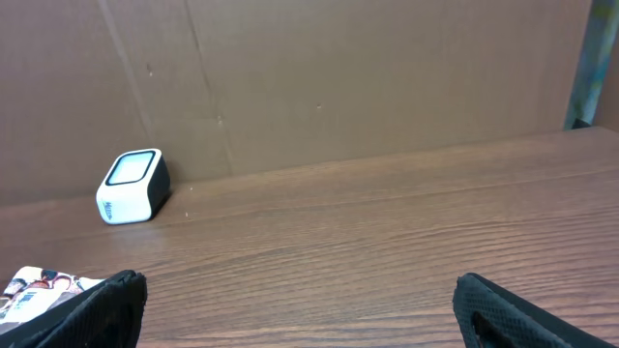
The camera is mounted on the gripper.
Prompt: Is the snack bag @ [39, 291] further left than the gripper is? Yes or no?
Response: Yes.

Prompt: In the approach direction, what's the distance between the fingertips and the snack bag? Measure in cm. No need to be exact.
Response: 18

Prompt: Along the gripper frame's vertical axis, how far is the snack bag from where the gripper points? Measure in cm. No need to be exact. Use signs: + is up.
Response: -19

